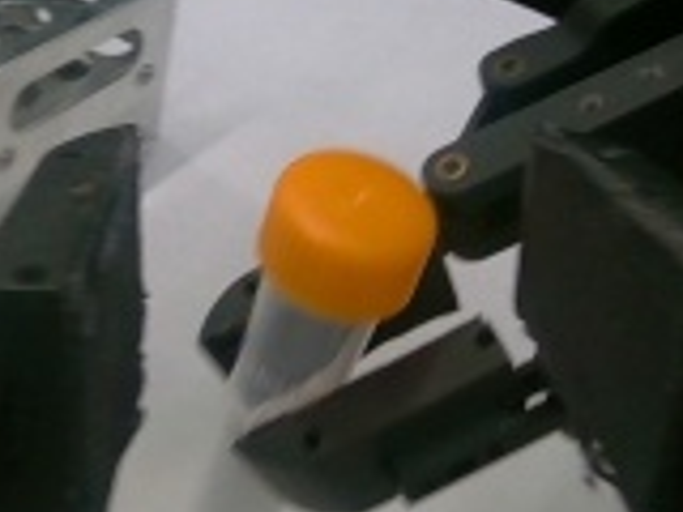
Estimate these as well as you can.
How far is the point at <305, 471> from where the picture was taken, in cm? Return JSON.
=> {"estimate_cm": 12.9}
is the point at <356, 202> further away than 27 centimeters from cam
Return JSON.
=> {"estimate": false}
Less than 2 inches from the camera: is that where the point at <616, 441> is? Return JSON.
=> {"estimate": false}
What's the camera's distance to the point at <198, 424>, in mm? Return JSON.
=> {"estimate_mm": 279}
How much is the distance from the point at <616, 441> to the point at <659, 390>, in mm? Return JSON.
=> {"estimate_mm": 11}
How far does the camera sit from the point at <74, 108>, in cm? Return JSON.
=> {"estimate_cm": 30.8}
